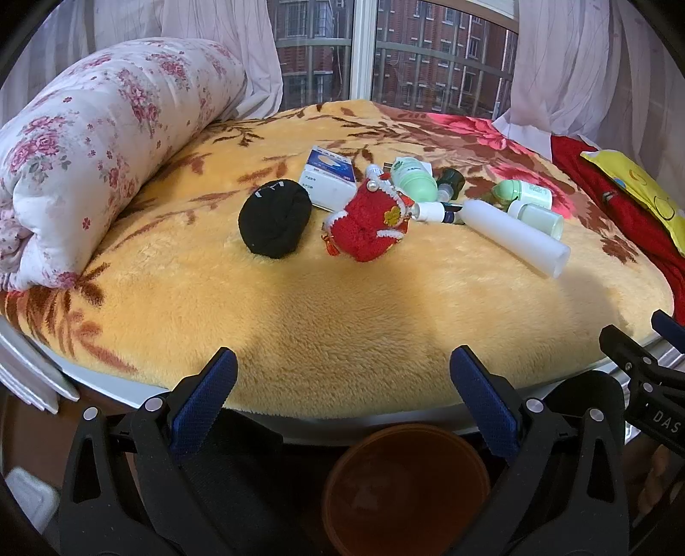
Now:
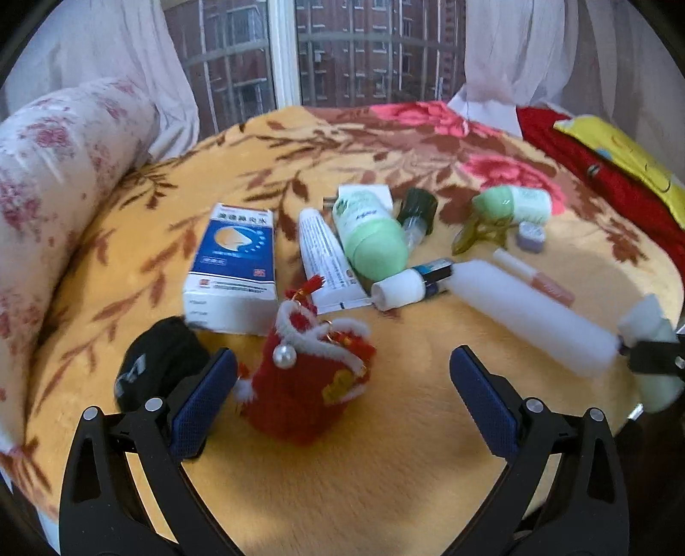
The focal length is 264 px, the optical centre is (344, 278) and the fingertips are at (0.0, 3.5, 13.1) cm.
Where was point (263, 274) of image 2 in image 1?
[349, 179]
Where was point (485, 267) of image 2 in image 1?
[484, 203]
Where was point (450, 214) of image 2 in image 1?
[472, 193]
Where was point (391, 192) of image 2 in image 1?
[433, 170]
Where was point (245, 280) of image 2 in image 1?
[340, 177]
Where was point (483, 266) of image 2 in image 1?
[483, 202]
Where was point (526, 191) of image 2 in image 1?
[533, 186]
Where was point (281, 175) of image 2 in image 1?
[353, 145]
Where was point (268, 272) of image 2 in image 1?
[352, 179]
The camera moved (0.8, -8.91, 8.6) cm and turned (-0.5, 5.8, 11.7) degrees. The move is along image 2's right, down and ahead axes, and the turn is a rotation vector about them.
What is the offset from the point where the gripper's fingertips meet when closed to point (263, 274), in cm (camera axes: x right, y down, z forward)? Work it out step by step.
Same point in image 1: (349, 179)
Lens distortion: too large to triangulate
Estimated depth ≈ 14.8 cm
Right of the camera ≈ -4.7 cm
Down from the camera ≈ -0.2 cm
From the fingertips = (right, down, depth) − fingertips = (-4.7, -0.2, 14.8) − (0.0, 3.5, 13.1) = (-4.7, -3.7, 1.7) cm
Between the fingers? no
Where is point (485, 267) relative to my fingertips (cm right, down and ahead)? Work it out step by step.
Same point in image 1: (484, 203)
Lens distortion: too large to triangulate
Estimated depth ≈ 14.2 cm
Right of the camera ≈ 8.4 cm
Down from the camera ≈ -0.6 cm
From the fingertips = (right, down, depth) − fingertips = (8.4, -0.6, 14.2) − (0.0, 3.5, 13.1) = (8.4, -4.1, 1.1) cm
Between the fingers? no
